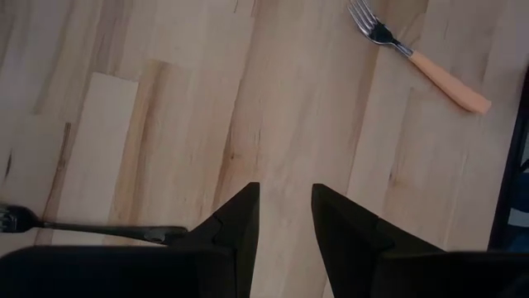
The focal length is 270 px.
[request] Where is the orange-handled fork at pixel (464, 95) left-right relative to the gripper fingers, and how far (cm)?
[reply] 21.5 cm to the right or so.
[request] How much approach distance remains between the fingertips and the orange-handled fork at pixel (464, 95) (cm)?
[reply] 21.0 cm in the pointing direction.
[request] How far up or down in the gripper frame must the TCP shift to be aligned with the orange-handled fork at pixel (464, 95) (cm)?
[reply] 1.3 cm up.
